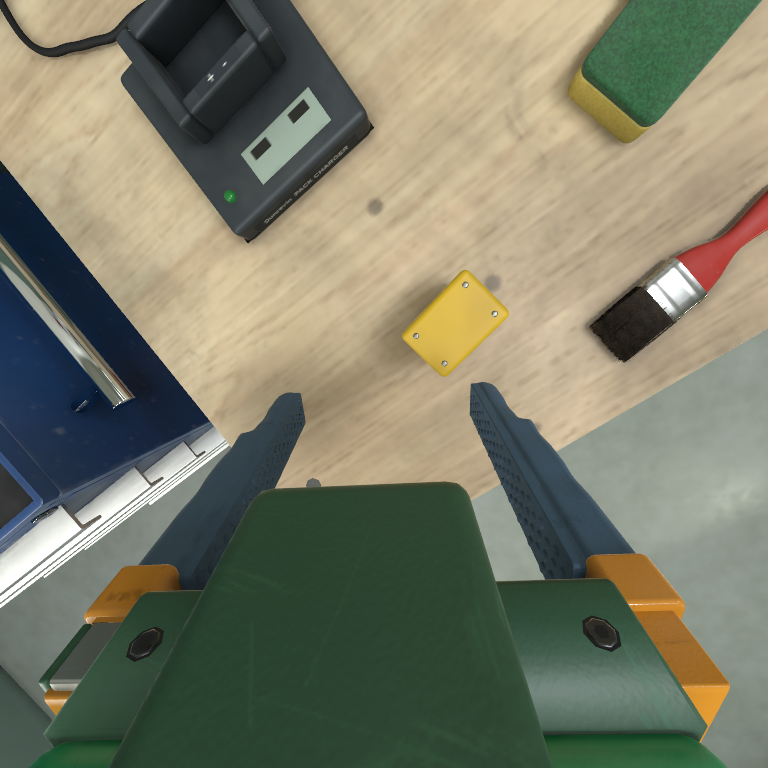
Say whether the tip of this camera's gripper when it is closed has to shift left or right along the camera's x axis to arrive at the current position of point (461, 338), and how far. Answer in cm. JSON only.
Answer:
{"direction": "right", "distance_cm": 4.9}

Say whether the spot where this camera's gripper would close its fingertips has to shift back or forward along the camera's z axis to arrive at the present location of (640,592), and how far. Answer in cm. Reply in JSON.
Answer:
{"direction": "back", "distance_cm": 10.5}

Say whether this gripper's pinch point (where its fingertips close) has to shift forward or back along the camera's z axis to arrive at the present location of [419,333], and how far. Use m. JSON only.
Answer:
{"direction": "forward", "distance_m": 0.057}

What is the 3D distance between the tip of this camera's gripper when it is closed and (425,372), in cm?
15.3

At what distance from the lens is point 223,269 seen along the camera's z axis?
0.319 m

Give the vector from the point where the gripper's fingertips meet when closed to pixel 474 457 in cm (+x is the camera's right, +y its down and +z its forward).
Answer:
(8.5, 6.0, 15.7)

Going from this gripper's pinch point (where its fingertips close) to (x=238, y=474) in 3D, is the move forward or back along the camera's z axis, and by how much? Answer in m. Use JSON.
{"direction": "back", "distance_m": 0.062}

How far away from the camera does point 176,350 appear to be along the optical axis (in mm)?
341

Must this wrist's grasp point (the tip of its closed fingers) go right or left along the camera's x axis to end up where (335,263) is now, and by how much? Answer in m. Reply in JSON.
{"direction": "left", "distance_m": 0.044}

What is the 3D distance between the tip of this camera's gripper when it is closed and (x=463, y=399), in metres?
0.164

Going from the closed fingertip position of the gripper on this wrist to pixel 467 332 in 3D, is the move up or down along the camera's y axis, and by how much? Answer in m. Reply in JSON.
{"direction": "up", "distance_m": 0.042}

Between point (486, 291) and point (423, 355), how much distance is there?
0.183ft

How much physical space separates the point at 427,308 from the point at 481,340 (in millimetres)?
41

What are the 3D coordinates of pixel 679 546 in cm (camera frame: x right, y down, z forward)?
(105.7, 58.1, 123.3)

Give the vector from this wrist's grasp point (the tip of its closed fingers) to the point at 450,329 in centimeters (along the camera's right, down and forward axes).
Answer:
(4.2, -4.5, 5.4)

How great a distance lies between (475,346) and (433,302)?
0.129 feet

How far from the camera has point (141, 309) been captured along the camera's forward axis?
1.105ft

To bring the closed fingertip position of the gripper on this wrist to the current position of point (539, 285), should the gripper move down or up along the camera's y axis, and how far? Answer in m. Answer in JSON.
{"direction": "up", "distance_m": 0.092}

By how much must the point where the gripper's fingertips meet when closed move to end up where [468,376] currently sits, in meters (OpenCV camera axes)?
(0.075, -0.016, 0.143)

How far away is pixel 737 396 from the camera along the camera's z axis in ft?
3.653
